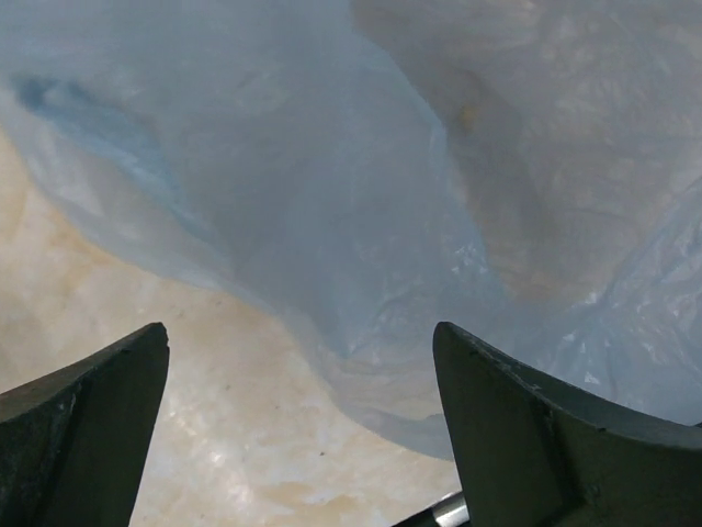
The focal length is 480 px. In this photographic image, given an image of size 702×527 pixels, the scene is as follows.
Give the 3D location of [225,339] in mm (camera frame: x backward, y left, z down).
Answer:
(-229, 62, 38)

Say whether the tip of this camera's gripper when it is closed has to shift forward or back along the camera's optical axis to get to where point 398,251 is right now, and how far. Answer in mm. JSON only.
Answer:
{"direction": "forward", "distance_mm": 74}

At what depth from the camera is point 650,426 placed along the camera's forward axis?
0.078m

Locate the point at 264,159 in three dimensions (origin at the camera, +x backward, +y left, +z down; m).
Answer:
(-0.216, 0.040, -0.048)

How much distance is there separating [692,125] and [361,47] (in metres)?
0.146

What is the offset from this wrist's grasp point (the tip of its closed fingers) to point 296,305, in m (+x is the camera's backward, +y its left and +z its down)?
(-0.079, 0.010, -0.001)

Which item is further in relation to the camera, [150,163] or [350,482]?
[350,482]

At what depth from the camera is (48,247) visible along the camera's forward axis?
0.733 ft

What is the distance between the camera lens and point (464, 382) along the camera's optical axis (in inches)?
4.86

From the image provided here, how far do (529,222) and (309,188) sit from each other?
0.328 feet

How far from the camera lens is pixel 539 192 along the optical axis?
21.8 centimetres

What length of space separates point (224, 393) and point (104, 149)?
13.2 centimetres

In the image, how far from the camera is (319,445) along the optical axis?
0.777 feet

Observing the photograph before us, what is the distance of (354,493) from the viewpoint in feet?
0.788

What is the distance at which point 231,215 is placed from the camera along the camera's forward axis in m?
0.219

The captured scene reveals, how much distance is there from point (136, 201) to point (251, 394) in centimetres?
11.0

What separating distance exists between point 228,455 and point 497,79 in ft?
0.722

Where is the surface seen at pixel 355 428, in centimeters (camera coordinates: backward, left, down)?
(-23.5, -0.2, 8.2)

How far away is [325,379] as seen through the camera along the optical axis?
232 mm

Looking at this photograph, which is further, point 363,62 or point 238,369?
point 238,369

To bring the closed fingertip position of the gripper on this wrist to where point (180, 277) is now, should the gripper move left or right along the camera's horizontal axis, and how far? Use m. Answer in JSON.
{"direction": "left", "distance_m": 0.067}

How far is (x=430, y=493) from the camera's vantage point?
0.240 m

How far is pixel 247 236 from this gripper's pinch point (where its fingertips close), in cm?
8.7

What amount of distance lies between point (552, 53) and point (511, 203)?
0.065 m
